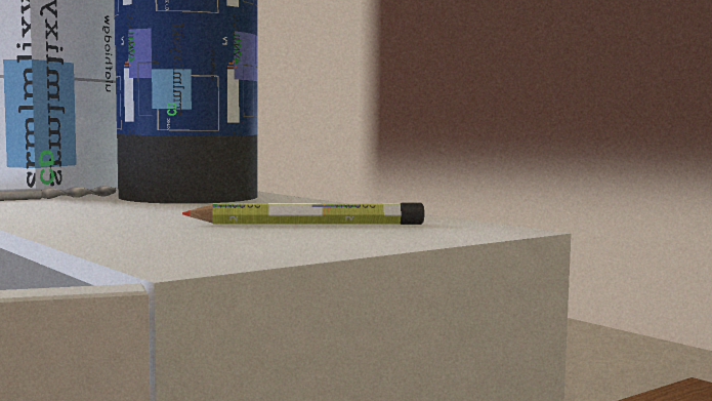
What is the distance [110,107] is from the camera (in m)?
0.60

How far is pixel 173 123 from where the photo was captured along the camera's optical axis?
506mm

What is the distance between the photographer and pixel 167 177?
1.671 ft

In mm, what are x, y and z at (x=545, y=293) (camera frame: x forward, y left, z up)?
(387, -84, -41)

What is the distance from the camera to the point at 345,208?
1.363 ft

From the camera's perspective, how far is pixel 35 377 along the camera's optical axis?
0.25m

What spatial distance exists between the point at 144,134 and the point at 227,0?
9.3cm

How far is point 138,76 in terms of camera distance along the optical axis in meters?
0.51

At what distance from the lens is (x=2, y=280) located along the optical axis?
721 mm

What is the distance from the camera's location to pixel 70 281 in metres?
0.76

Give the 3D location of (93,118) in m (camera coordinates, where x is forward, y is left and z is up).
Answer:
(0.585, 0.178, 0.056)

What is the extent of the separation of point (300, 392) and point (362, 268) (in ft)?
0.16

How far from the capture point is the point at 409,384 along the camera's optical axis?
0.34 m

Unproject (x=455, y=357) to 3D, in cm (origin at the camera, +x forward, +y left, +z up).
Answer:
(35.4, -4.0, -6.4)

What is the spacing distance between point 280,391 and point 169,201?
0.24 m
